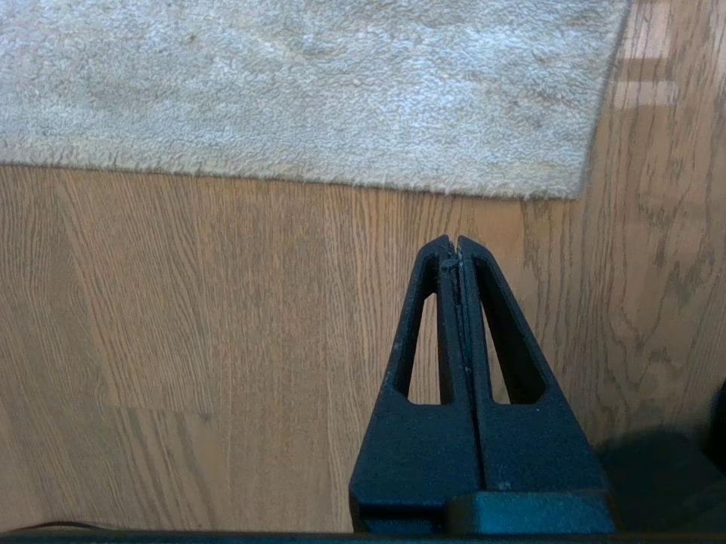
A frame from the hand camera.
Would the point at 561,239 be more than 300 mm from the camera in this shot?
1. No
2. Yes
2
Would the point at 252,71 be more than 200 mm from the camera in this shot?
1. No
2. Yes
2
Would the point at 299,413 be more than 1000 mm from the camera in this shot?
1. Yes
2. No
2
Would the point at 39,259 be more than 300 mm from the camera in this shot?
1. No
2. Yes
2
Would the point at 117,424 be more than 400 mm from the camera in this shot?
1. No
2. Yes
2
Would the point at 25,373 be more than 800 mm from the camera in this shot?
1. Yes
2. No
2
